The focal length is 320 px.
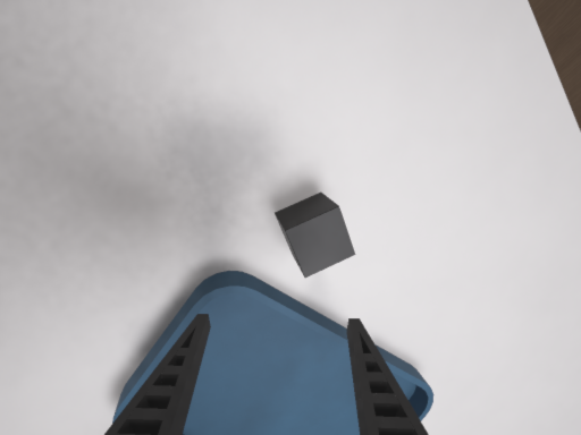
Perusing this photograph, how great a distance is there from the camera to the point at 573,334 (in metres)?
0.302

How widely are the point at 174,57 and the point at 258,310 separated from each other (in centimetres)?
15.5

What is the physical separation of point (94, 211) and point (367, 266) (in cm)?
17.1

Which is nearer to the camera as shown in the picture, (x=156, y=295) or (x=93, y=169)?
(x=93, y=169)

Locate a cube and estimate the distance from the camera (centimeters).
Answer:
(316,233), 17.3 centimeters

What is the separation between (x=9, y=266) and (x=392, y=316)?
244 mm

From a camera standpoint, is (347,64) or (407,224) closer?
(347,64)

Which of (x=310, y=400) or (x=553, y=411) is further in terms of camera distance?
(x=553, y=411)

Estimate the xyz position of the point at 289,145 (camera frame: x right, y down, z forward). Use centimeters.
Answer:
(0.0, -4.2, 18.7)

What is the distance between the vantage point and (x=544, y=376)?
31.2 centimetres

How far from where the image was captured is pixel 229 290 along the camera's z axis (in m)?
0.186

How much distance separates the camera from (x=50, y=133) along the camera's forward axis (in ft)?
0.521

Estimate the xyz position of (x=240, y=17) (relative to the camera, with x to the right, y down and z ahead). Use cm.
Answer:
(-2.5, -10.0, 16.1)

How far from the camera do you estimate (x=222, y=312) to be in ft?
0.682

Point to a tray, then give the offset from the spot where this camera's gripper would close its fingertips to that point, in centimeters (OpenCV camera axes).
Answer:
(269, 365), offset (-1.0, 5.9, 8.6)

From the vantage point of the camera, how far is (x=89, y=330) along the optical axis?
19.5 cm

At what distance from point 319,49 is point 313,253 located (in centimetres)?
11.0

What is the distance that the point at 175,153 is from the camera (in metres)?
0.174

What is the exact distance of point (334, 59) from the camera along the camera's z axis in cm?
17.8
